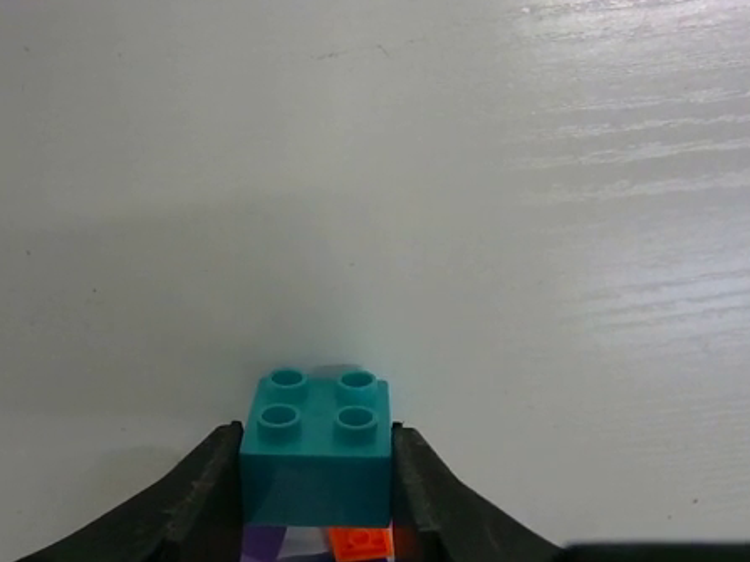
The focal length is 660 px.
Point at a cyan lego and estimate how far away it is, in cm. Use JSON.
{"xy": [317, 431], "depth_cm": 13.6}
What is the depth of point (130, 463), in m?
0.172
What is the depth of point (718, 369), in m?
0.154
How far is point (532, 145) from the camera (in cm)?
13.2
